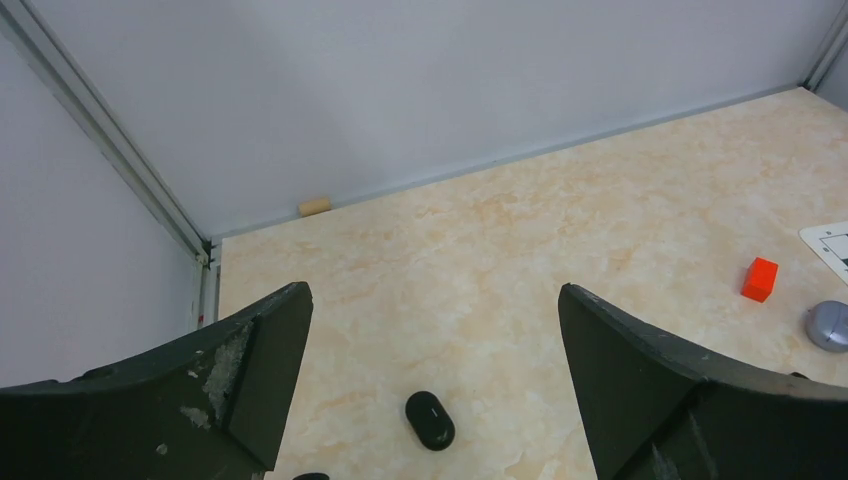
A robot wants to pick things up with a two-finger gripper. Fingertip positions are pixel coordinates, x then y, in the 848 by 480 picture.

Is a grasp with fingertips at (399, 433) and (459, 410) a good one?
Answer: Yes

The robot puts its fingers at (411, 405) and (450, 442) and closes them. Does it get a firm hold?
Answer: No

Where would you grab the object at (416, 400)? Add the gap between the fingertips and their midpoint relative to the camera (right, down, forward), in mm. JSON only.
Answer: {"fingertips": [[407, 438], [453, 408]], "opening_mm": 59, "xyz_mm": [0, 201, 473]}

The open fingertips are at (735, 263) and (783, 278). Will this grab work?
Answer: Yes

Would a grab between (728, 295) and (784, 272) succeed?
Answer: Yes

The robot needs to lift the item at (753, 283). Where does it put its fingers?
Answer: [[735, 275], [776, 290]]

